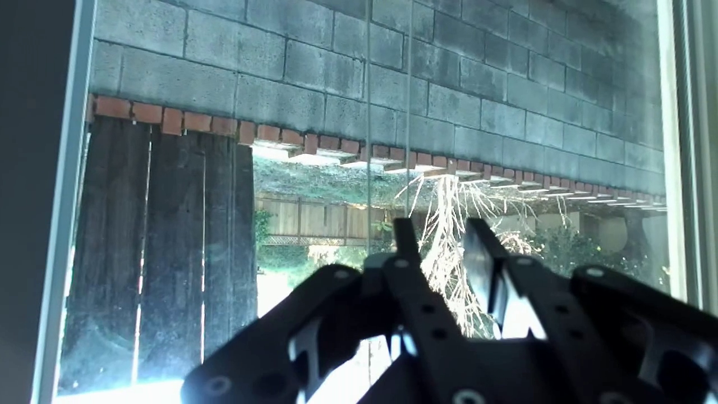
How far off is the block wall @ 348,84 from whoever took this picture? about 1.91 m
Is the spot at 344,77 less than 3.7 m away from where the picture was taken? yes
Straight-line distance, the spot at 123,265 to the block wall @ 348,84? about 1.19 m
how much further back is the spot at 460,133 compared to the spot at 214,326 about 0.74 m
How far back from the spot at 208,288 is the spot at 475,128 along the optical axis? about 0.80 m
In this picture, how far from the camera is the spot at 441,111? about 2.20 m
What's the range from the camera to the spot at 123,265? about 1.40 m
